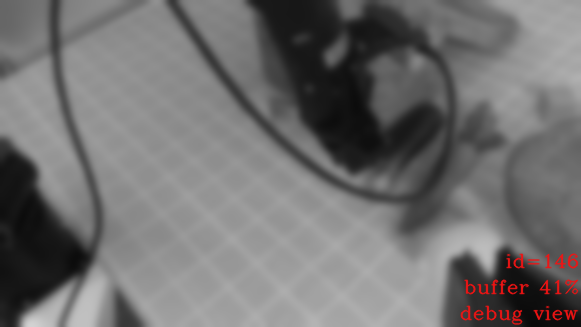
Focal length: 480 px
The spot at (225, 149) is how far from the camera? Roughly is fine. 678 mm
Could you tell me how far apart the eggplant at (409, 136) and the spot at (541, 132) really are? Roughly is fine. 151 mm
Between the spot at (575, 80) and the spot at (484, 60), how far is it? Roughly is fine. 128 mm
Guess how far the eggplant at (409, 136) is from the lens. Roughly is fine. 596 mm
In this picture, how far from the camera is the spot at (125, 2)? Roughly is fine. 1058 mm
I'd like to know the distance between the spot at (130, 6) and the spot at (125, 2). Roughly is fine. 14 mm
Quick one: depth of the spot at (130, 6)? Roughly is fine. 1069 mm
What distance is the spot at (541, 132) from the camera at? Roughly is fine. 565 mm
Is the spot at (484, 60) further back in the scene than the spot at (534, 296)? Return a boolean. true
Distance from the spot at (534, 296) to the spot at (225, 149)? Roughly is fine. 606 mm
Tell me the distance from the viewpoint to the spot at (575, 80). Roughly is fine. 675 mm
